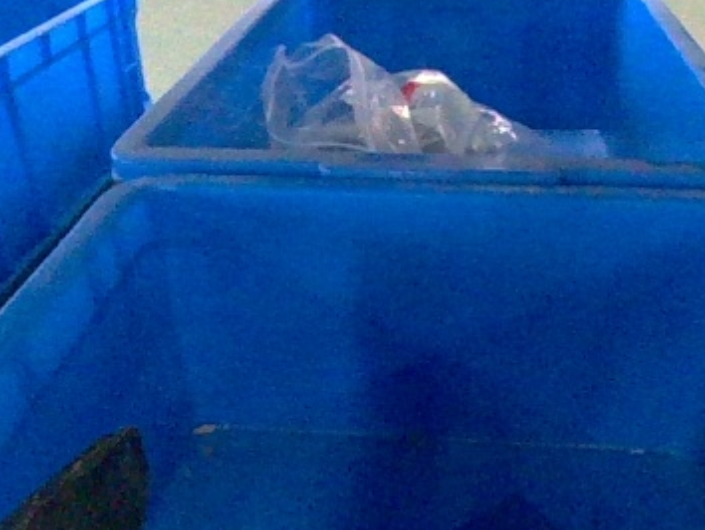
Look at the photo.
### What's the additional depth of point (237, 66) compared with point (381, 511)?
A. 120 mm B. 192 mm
B. 192 mm

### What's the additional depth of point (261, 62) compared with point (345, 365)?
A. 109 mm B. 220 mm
B. 220 mm

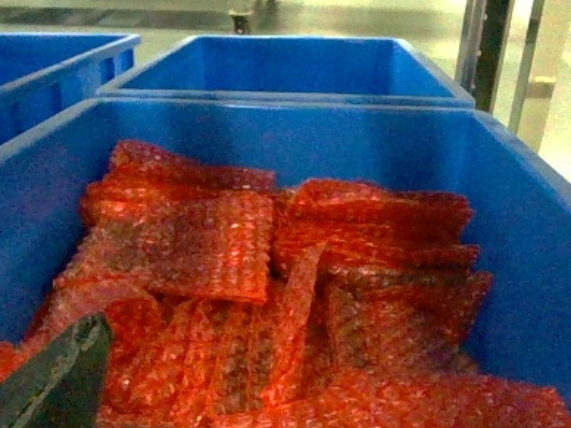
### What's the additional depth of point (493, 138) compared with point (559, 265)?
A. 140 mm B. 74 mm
A. 140 mm

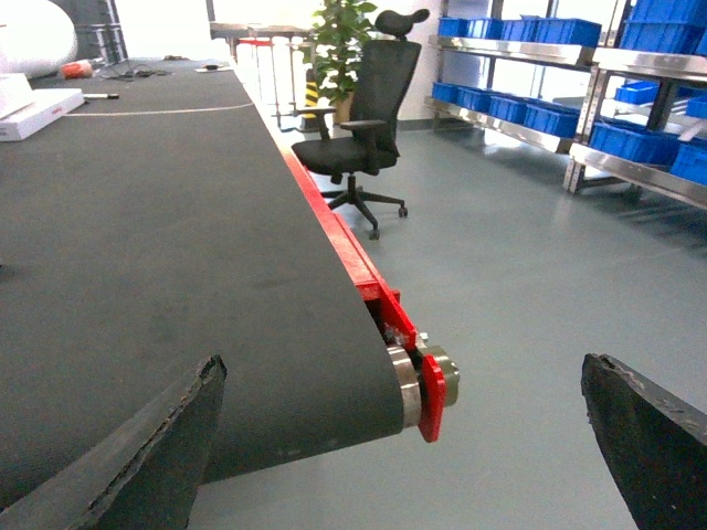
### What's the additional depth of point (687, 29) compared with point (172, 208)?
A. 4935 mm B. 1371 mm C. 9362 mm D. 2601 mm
B. 1371 mm

